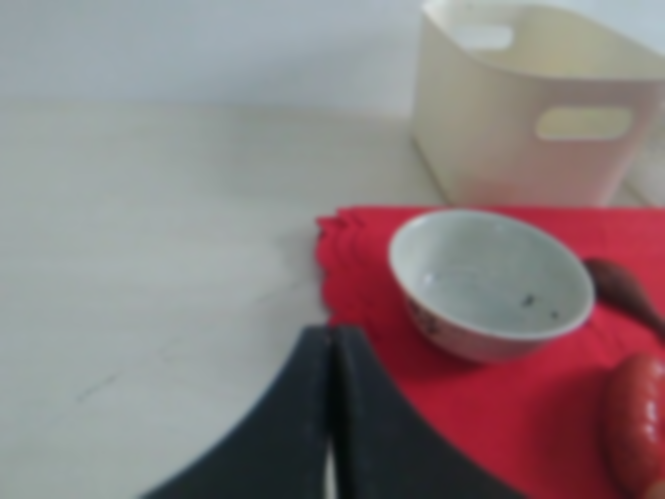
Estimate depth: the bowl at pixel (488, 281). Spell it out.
Thirty-seven centimetres
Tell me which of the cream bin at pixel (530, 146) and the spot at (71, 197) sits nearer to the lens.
The cream bin at pixel (530, 146)
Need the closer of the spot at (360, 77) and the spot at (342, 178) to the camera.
The spot at (342, 178)
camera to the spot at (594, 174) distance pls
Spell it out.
Forty-four centimetres
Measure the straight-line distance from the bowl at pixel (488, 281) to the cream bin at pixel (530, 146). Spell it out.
Twelve centimetres
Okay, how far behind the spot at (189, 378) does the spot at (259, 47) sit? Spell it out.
Thirty-one centimetres
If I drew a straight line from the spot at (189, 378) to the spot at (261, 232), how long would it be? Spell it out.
Sixteen centimetres
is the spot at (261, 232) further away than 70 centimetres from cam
No
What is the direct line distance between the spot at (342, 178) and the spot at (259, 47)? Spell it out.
Twenty-two centimetres
